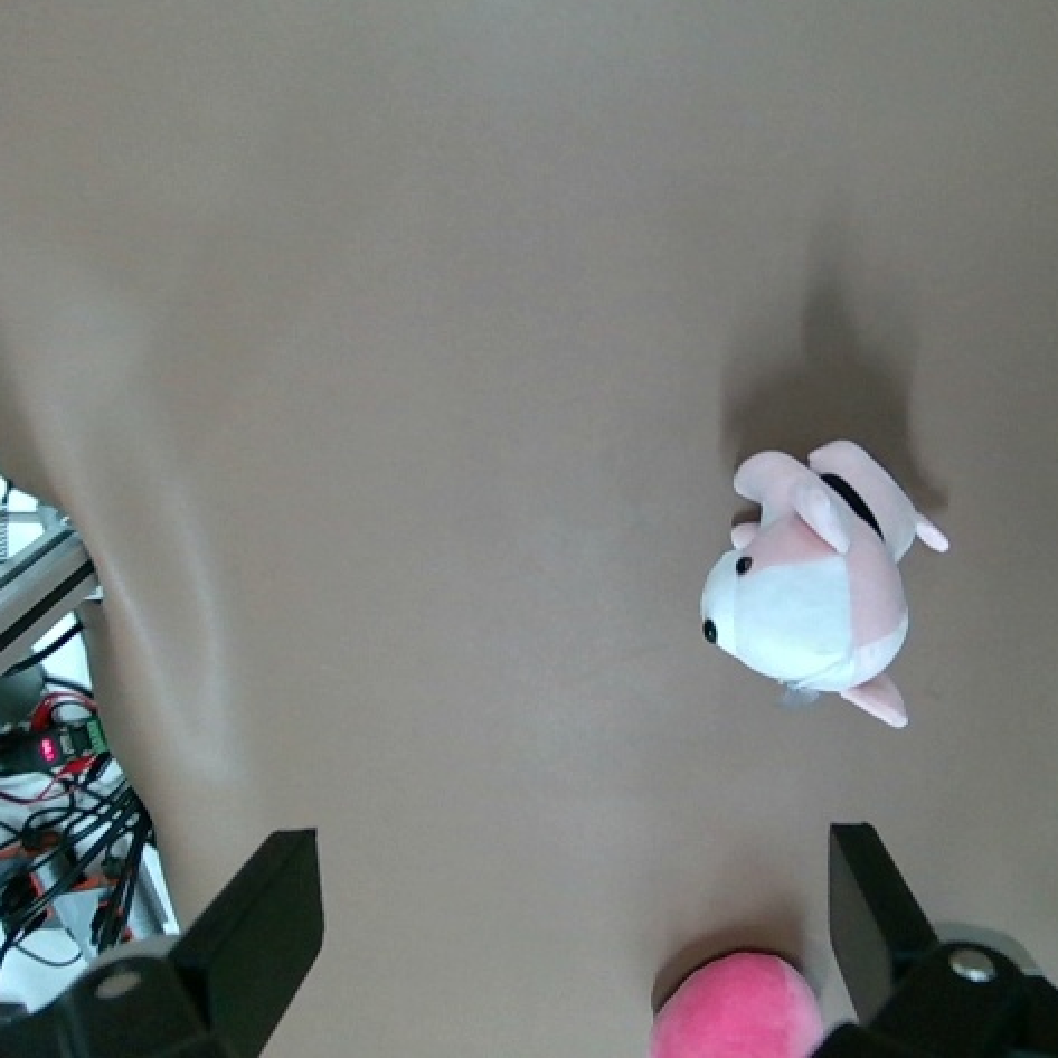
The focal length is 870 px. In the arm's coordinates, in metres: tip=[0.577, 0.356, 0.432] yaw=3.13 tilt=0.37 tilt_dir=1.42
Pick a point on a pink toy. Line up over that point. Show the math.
Pink toy: at (801, 600)
Going straight down, the gripper lands at: (642, 304)
Error right in the picture: about 0.089 m
Error up in the picture: about -0.121 m
Picture right, in the arm's axes = (cos(yaw), sin(yaw)) = (cos(3.13), sin(3.13)) = (-1.000, 0.012)
Picture up, in the arm's axes = (-sin(yaw), cos(yaw)) = (-0.012, -1.000)
Move = error right * picture right + error up * picture up = 0.089 * (-1.000, 0.012) + (-0.121) * (-0.012, -1.000) = (-0.088, 0.122) m
Goal = tip + move = (0.577, 0.356) + (-0.088, 0.122) = (0.489, 0.478) m
Length of the move = sqrt((-0.088)^2 + 0.122^2) = 0.150 m
Lined up before the move (within 0.02 m)? 0.150 >= 0.02, so no
